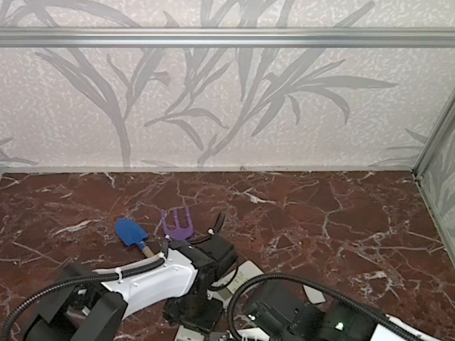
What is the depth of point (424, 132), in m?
1.200
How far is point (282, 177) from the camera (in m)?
1.249
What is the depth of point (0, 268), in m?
1.057
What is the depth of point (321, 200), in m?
1.197
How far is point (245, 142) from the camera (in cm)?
122.7
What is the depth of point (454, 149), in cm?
116.1
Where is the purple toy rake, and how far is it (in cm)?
(177, 232), 111.8 cm
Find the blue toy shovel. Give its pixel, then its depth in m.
(131, 233), 1.111 m
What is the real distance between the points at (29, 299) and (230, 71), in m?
0.760
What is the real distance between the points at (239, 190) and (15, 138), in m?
0.606
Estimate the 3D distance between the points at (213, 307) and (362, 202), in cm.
56.0
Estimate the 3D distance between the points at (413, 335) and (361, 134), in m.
0.819
